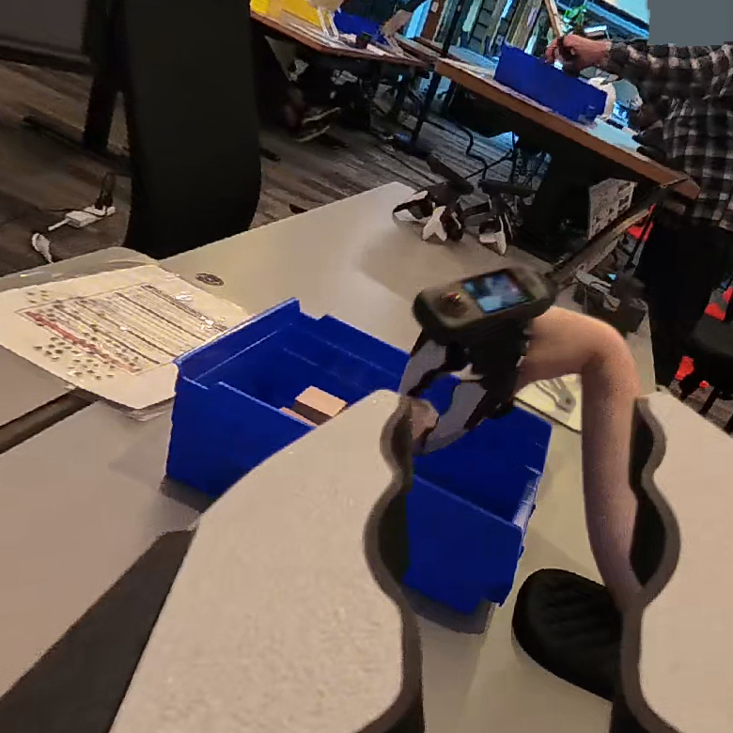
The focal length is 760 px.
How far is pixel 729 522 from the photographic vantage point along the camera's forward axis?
0.286ft

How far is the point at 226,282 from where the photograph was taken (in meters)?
1.102

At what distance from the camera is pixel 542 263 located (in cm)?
196.0

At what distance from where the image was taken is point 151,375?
2.502ft

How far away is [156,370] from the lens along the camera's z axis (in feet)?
2.526

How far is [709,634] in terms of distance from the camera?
0.235 feet

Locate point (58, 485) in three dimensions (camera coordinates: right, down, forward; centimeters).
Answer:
(-20.5, 8.7, 58.6)

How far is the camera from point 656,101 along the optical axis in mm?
2154

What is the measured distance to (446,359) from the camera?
0.666 m

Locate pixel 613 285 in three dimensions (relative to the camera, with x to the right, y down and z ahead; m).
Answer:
(0.636, -0.206, 1.849)

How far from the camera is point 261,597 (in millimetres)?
86
